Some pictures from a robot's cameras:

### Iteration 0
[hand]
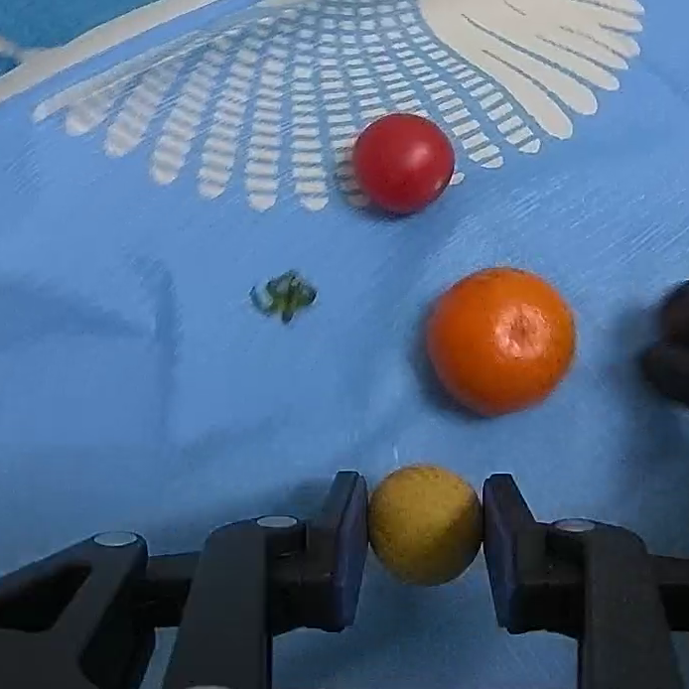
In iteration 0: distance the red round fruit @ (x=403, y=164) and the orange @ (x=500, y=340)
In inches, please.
I'd say 2.6in.

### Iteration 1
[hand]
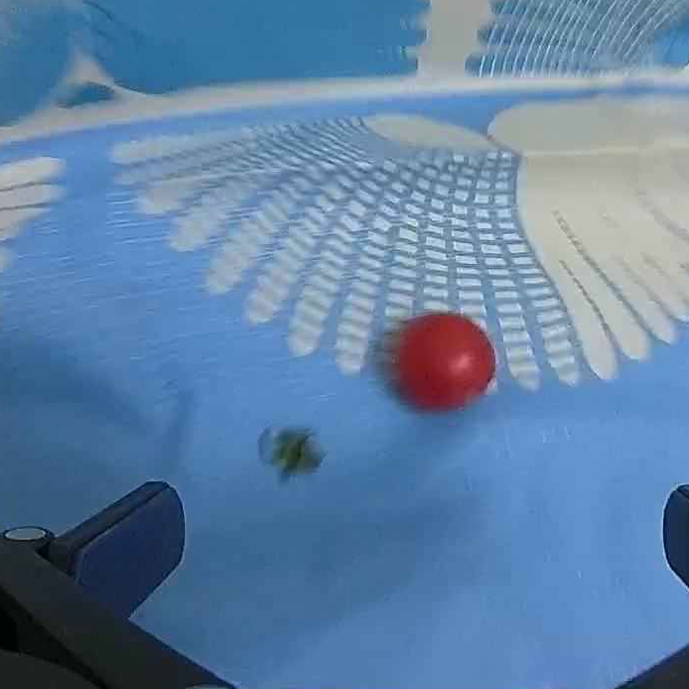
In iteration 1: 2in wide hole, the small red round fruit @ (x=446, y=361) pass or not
Yes.
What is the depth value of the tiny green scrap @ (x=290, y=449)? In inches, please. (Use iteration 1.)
Its depth is about 8.9in.
